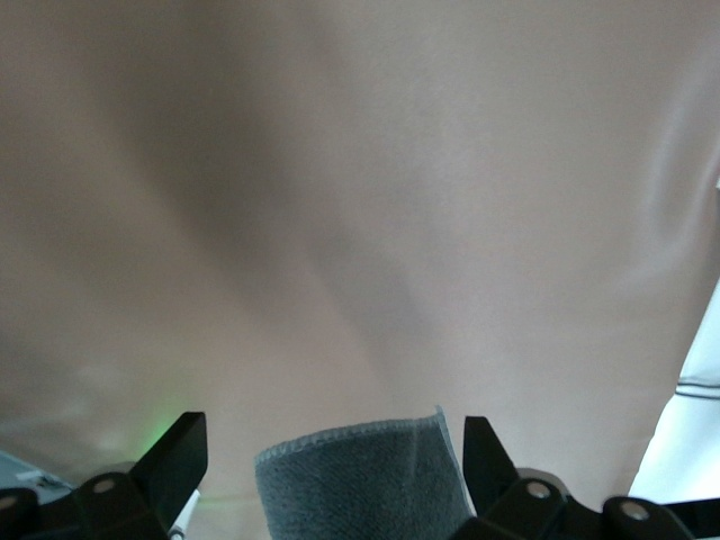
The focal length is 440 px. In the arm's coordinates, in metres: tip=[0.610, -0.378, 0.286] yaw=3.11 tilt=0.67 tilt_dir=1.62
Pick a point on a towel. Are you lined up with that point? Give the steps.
Towel: at (360, 478)
Going straight down, the gripper lands at: (327, 119)
Gap right in the image ≈ 0.009 m
Gap up in the image ≈ -0.019 m
Image right, in the arm's axes = (cos(yaw), sin(yaw)) = (cos(3.11), sin(3.11)) = (-1.000, 0.032)
Image up, in the arm's axes = (-sin(yaw), cos(yaw)) = (-0.032, -1.000)
Move = gap right × image right + gap up × image up = 0.009 × (-1.000, 0.032) + (-0.019) × (-0.032, -1.000) = (-0.008, 0.019) m
Goal = tip + move = (0.610, -0.378) + (-0.008, 0.019) = (0.602, -0.359) m
Length of the move = √((-0.008)² + 0.019²) = 0.021 m
Lined up (within 0.02 m)? 0.021 ≥ 0.02, so no
